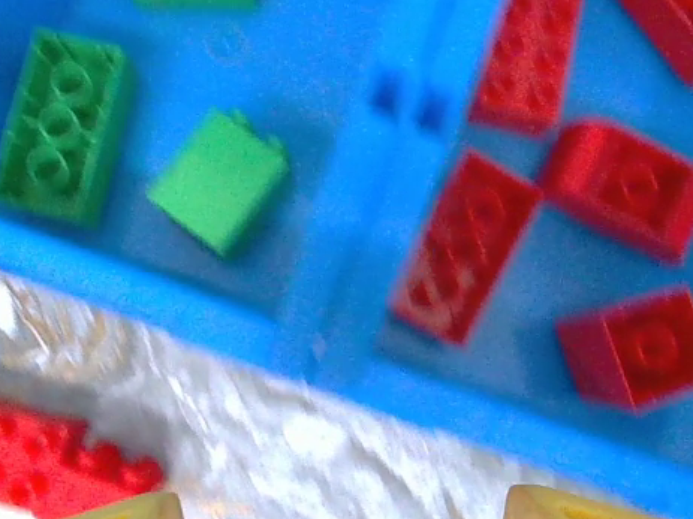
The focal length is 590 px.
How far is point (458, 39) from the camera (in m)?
0.123
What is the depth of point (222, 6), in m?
0.234
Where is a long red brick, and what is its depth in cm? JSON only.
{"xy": [0, 446], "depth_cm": 19.9}
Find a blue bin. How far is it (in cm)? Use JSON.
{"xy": [352, 296], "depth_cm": 13.2}
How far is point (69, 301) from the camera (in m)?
0.225
